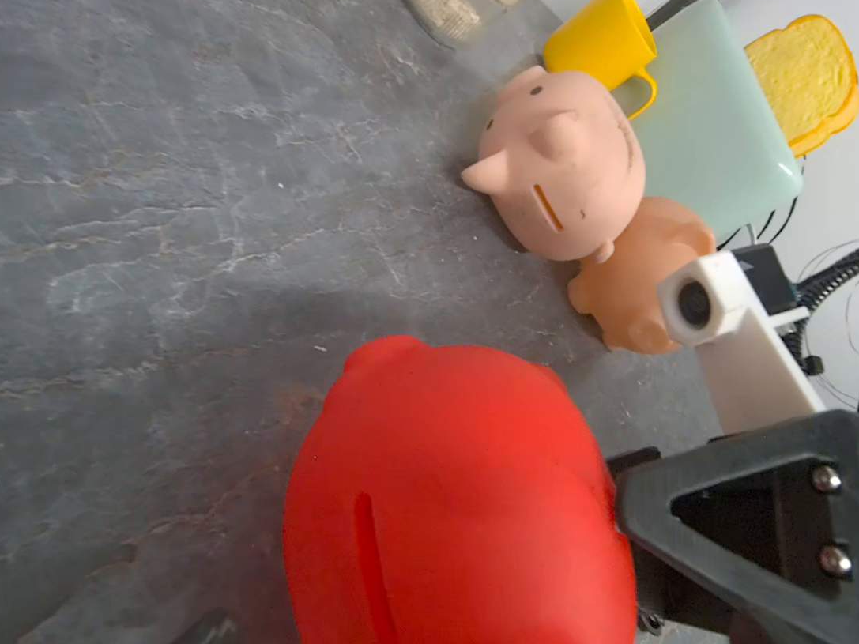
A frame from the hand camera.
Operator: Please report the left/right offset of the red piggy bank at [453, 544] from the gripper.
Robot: left 0.007 meters
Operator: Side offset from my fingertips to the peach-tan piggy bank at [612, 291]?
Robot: right 0.093 meters
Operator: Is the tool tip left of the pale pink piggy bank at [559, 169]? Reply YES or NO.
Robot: YES
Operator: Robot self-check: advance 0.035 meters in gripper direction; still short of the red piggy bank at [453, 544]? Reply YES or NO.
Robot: NO
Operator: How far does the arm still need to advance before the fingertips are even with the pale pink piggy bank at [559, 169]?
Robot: roughly 0.256 meters
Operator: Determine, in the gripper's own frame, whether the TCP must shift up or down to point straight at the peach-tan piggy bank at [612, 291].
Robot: down
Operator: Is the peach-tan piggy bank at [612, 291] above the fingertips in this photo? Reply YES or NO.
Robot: YES
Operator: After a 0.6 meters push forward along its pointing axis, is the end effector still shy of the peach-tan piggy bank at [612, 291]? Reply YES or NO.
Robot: NO
